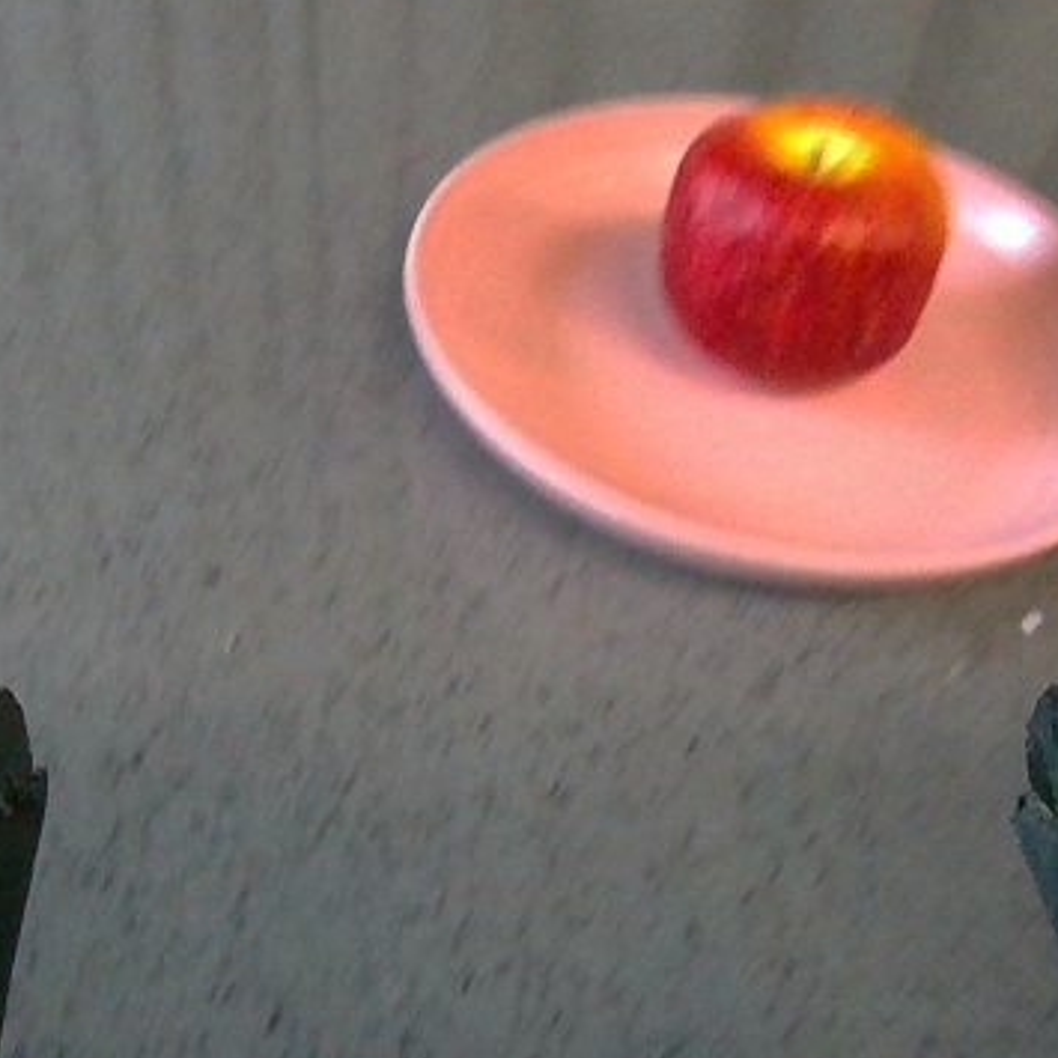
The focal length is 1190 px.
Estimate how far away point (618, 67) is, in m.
0.472
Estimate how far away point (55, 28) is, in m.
0.482
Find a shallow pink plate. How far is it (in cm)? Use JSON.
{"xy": [1020, 415], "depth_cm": 31.4}
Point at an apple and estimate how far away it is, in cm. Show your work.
Position in the image: (803, 227)
Opposite edges: (754, 378), (848, 98)
Apparent span = √((848 − 754)² + (378 − 98)²) = 295 px
Real span ≈ 7.4 cm
Depth = focal length × real span ÷ apparent span = 1190 × 7.4 ÷ 295 = 29.9 cm
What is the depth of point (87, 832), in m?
0.229
